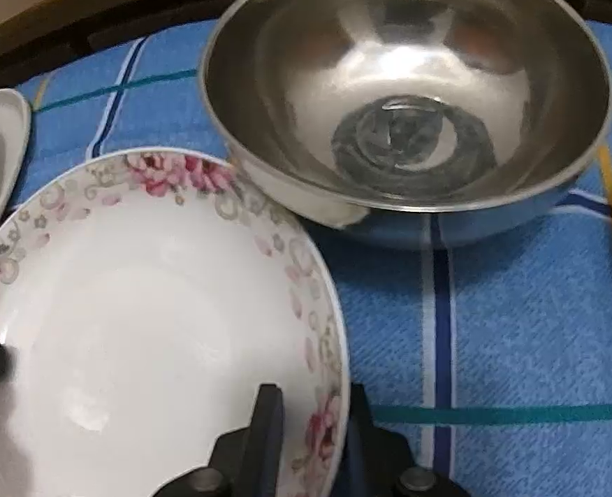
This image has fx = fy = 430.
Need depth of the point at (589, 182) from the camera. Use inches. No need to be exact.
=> 6 in.
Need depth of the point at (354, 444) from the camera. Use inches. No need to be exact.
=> 3 in.
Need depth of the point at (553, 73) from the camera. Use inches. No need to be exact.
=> 5 in.
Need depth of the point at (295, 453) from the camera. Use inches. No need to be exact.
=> 5 in.
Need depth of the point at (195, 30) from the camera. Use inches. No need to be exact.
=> 9 in.
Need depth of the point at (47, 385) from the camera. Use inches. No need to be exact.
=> 6 in.
